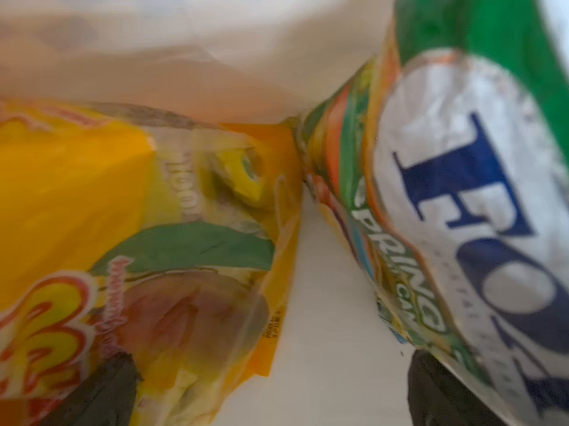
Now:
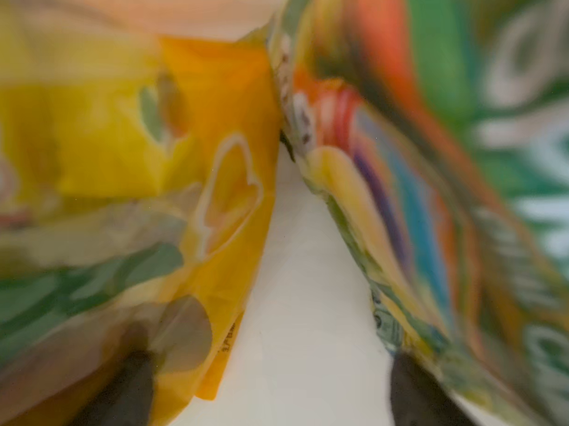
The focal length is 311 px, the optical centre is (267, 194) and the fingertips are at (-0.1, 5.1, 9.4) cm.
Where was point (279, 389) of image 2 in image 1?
[314, 373]
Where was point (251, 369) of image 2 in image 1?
[293, 356]
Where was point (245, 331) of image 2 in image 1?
[288, 325]
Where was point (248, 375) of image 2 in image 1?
[290, 361]
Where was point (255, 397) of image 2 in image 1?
[296, 380]
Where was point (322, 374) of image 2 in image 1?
[344, 360]
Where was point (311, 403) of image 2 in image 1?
[338, 385]
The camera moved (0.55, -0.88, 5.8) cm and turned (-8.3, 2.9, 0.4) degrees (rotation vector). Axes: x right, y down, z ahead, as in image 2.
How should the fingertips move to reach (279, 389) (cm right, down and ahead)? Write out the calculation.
Same point in image 1: (314, 373)
Lens distortion: small
Without the rotation = (314, 373) rotated by (8.3, -2.9, -0.4) degrees = (296, 316)
Disparity in y = 316 - 389 = -73 px
Pixels from centre = 316 - 194 = 122 px
Depth = (focal length · move down - pixels from centre · move ahead) / disparity = (311 · (-0.88) - 122 · 5.8) / (-73) = (-273.68 - 707.6) / (-73) = -981.28 / (-73) = 13.4 cm
Right of the camera ≈ 0.5 cm
Down from the camera ≈ 7.8 cm
From the fingertips = (right, down, depth) - fingertips = (0.5, 7.8, 13.4) - (-0.1, 5.1, 9.4) = (0.6, 2.7, 4.0) cm
Would closing now pinch that exact spot? no
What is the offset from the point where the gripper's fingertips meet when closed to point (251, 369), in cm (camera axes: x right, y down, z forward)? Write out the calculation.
Same point in image 1: (293, 356)
Lens distortion: small
Without the rotation = (293, 356) rotated by (8.3, -2.9, -0.4) degrees = (277, 302)
Disparity in y = 302 - 369 = -67 px
Pixels from centre = 302 - 194 = 108 px
Depth = (focal length · move down - pixels from centre · move ahead) / disparity = (311 · (-0.88) - 108 · 5.8) / (-67) = (-273.68 - 626.4) / (-67) = -900.08 / (-67) = 13.4 cm
Right of the camera ≈ -0.7 cm
Down from the camera ≈ 7.1 cm
From the fingertips = (right, down, depth) - fingertips = (-0.7, 7.1, 13.4) - (-0.1, 5.1, 9.4) = (-0.6, 2.0, 4.0) cm
Would closing now pinch that exact spot? no
